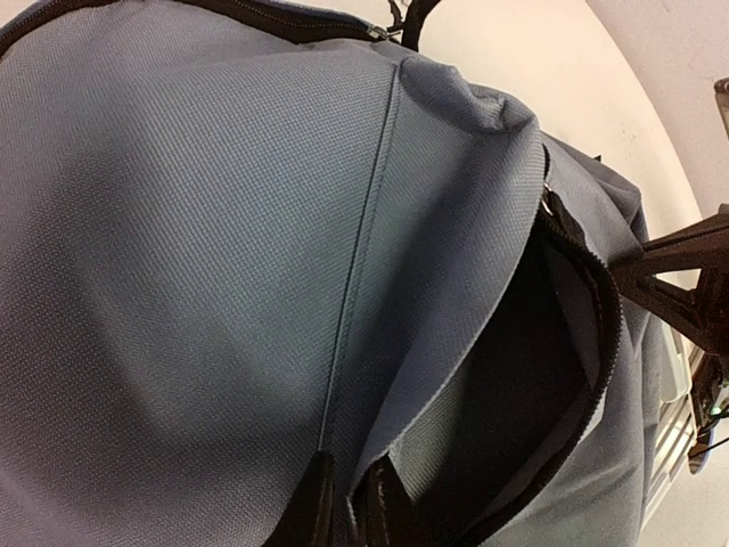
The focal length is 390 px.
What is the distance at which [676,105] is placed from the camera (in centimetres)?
42.5

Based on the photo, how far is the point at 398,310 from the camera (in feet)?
0.341

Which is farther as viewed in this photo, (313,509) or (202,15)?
(202,15)

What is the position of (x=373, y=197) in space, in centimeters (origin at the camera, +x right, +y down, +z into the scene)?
(0.5, -1.9, 10.9)

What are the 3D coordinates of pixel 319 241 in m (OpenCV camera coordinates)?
(-0.009, -0.007, 0.102)

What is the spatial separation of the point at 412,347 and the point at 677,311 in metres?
0.174

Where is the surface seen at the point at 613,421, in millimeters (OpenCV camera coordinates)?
(125, 75, 149)

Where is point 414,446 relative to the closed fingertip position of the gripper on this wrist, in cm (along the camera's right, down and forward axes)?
(1.7, 0.1, 1.2)

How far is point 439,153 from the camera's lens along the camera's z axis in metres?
0.115

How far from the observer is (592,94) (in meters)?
0.374

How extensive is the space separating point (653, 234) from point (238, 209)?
0.469 m

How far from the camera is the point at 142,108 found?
9.1cm

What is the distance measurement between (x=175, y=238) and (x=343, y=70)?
0.073 m

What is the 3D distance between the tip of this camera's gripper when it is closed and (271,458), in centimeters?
2.2

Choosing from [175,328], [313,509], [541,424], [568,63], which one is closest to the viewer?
[313,509]

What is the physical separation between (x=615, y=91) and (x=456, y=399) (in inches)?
19.84

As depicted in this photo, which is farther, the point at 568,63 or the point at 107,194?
the point at 568,63

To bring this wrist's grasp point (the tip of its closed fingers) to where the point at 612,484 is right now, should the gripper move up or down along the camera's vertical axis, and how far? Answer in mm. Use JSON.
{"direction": "down", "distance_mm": 53}

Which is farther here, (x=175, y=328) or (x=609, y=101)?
(x=609, y=101)

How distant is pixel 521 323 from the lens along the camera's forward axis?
12.5 centimetres

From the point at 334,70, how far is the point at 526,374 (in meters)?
0.118

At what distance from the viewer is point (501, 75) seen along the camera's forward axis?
0.319 meters

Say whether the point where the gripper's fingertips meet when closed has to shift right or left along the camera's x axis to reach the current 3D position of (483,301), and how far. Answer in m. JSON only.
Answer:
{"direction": "right", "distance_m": 0.031}

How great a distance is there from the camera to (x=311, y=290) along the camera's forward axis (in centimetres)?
10.0

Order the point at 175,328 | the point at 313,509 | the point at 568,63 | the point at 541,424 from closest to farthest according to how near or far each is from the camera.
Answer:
the point at 313,509, the point at 175,328, the point at 541,424, the point at 568,63

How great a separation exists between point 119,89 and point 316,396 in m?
0.105

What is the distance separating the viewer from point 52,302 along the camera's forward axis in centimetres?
7.7
